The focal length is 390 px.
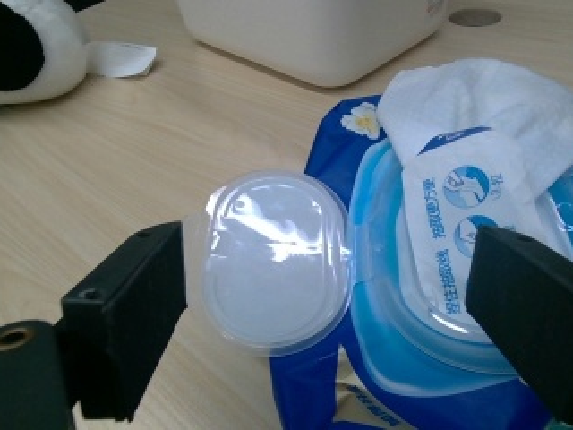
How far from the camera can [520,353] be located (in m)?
0.078

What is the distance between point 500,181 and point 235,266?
0.100m

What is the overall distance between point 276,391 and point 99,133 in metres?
0.290

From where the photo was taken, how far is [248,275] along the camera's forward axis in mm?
153

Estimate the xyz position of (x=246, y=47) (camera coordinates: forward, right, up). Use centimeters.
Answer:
(35.9, -3.7, 15.5)

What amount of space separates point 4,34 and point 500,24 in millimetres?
455

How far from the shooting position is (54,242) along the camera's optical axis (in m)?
0.244

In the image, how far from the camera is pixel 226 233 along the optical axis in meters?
0.165

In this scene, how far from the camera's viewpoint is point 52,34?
35.2 cm

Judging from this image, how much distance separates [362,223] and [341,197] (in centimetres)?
2.0

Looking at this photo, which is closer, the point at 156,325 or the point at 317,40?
the point at 156,325

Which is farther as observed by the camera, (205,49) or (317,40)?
(205,49)

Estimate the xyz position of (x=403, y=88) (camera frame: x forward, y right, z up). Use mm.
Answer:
(189, 57, 62)

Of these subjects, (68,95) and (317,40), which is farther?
(68,95)

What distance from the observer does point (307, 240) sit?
0.164 metres

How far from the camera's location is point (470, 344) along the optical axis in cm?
12.4

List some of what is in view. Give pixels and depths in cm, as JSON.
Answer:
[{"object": "white wipe", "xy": [489, 108], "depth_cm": 16.1}, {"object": "white plastic bin", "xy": [312, 36], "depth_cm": 29.0}]

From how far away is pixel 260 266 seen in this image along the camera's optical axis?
0.156m
